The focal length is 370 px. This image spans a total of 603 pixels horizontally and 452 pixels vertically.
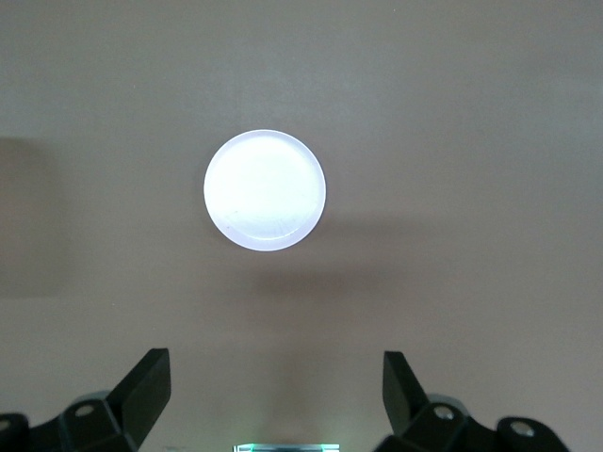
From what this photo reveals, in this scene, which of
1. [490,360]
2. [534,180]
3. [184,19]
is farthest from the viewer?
[490,360]

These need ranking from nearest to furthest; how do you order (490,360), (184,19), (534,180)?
(184,19)
(534,180)
(490,360)

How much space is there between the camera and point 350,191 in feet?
1.87

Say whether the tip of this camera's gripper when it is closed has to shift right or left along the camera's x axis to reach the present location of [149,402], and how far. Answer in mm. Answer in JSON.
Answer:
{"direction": "left", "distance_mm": 45}

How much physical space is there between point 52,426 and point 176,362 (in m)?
0.57

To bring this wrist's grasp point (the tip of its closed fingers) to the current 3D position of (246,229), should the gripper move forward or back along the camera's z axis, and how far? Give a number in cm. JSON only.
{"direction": "forward", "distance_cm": 41.0}

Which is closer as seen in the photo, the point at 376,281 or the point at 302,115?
the point at 302,115

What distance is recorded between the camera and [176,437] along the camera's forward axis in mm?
657

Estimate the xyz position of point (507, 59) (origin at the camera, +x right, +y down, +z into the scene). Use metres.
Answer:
(0.302, -0.249, 0.535)

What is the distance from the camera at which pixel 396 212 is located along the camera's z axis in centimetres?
57.8

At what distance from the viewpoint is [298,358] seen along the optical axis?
2.054 feet

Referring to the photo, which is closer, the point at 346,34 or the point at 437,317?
the point at 346,34

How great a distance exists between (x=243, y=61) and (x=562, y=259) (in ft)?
1.96

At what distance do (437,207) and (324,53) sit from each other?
29.2 centimetres

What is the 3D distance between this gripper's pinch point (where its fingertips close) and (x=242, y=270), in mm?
440

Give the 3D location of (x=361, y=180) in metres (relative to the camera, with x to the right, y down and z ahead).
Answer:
(0.089, -0.073, 0.567)

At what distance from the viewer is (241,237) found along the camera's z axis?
0.57 meters

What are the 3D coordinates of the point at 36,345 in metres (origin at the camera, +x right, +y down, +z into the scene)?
(-0.457, 0.201, 0.617)

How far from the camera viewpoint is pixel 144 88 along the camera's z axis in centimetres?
53.8

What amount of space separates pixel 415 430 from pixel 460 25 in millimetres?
585

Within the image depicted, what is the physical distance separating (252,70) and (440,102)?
285mm

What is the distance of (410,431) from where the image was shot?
0.323ft

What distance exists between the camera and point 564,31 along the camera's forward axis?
20.81 inches

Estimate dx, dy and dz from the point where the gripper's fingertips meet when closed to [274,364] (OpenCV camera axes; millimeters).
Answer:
(-40, 178, 464)

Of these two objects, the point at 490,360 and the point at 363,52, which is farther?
the point at 490,360

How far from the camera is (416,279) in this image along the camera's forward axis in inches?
23.60

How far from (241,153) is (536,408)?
2.229 ft
